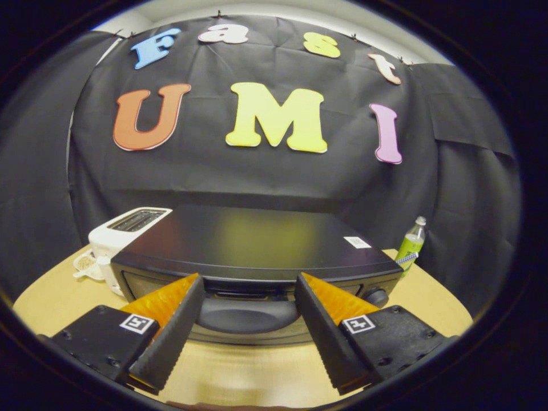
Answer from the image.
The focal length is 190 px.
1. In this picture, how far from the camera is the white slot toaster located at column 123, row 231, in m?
approximately 0.226 meters
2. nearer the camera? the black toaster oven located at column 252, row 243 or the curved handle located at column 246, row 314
the curved handle
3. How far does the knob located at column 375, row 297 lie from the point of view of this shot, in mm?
approximately 150 millimeters
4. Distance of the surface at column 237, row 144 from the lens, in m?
approximately 0.528 meters
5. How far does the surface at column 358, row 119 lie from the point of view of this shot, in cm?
approximately 59.3 centimeters
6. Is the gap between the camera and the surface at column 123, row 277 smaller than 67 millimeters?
no
